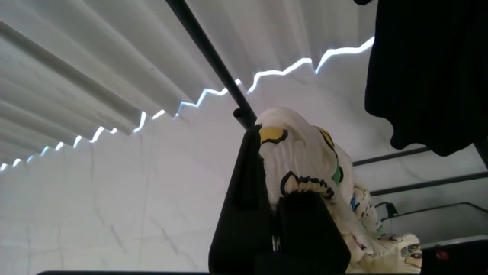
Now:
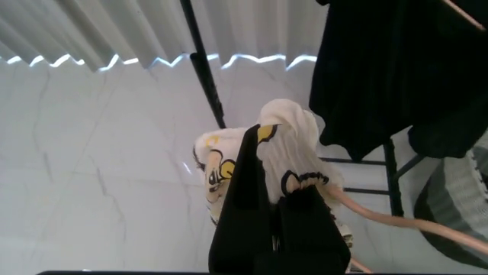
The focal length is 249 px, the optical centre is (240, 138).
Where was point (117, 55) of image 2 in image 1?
[144, 113]
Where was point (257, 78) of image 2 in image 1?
[287, 90]
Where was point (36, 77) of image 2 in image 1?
[83, 155]
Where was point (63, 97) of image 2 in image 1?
[110, 167]
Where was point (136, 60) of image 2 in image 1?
[163, 111]
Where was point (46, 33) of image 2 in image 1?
[79, 115]
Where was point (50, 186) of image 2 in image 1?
[125, 257]
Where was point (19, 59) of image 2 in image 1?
[63, 144]
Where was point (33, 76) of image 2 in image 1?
[80, 155]
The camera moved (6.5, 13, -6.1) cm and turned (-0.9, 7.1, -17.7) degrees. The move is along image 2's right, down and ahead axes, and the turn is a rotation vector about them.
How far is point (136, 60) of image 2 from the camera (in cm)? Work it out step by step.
Same point in image 1: (163, 111)
Lens distortion: small
Without the rotation = (163, 111) rotated by (0.9, -7.1, 17.7) degrees = (141, 78)
Disparity in y = 78 − 60 = 18 px
Pixels from centre = 78 − 138 = -60 px
Depth = (focal length × move down − pixels from centre × move ahead) / disparity = (249 × 13 − (-60) × (-6.1)) / 18 = (3237 − 366) / 18 = 2871 / 18 = 159.5 cm
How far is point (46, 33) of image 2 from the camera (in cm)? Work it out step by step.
Same point in image 1: (79, 115)
Lens distortion: small
Without the rotation = (79, 115) rotated by (0.9, -7.1, 17.7) degrees = (48, 51)
Disparity in y = 51 − 33 = 18 px
Pixels from centre = 51 − 138 = -87 px
Depth = (focal length × move down − pixels from centre × move ahead) / disparity = (249 × 13 − (-87) × (-6.1)) / 18 = (3237 − 530.7) / 18 = 2706.3 / 18 = 150.4 cm
